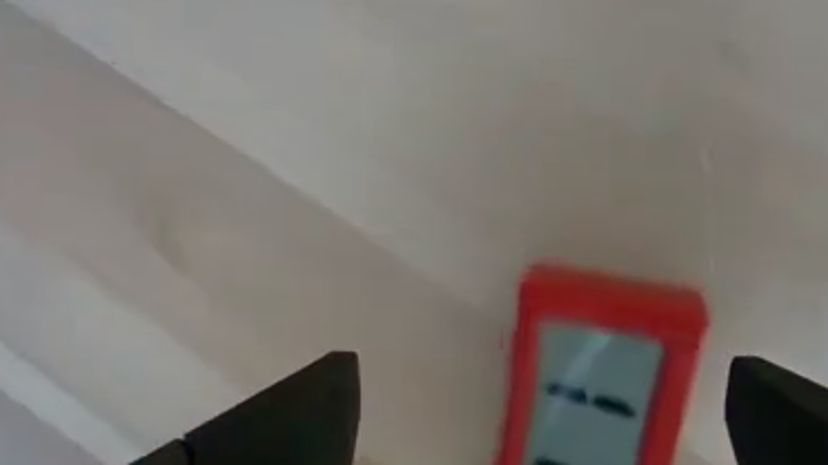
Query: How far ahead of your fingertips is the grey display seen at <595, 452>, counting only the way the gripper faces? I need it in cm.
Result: approx. 2.5 centimetres
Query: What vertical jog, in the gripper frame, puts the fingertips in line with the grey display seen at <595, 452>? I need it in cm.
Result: 3.0 centimetres down
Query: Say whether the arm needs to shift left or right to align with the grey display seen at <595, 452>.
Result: right
